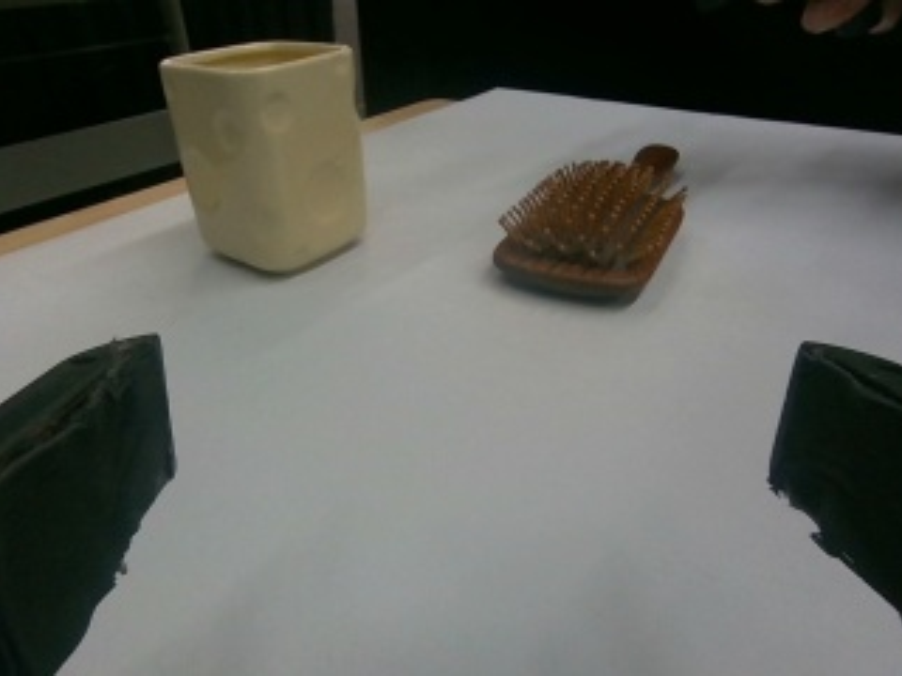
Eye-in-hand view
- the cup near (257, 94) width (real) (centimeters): 9.8
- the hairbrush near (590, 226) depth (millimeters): 315
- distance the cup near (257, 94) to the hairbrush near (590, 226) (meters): 0.176
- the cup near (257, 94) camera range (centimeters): 28.7
